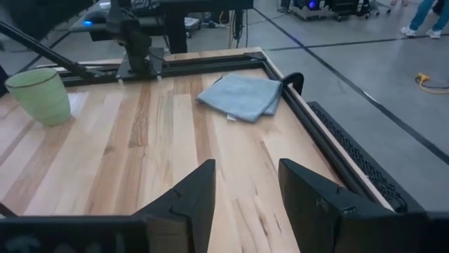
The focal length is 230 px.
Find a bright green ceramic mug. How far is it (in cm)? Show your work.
Location: (35, 86)
Edges: (28, 71), (52, 125)
Apparent span = sqrt((52 - 28)^2 + (125 - 71)^2) = 59 px
Real span ≈ 12.0 cm
Depth = focal length * real span / apparent span = 230 * 12.0 / 59 = 46.8 cm
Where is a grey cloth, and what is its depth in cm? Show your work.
Location: (243, 95)
Edges: (203, 91), (278, 104)
Apparent span = sqrt((278 - 203)^2 + (104 - 91)^2) = 76 px
Real span ≈ 18.3 cm
Depth = focal length * real span / apparent span = 230 * 18.3 / 76 = 55.4 cm
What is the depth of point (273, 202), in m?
0.342
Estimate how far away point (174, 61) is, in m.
0.725
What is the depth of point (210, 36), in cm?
345.3
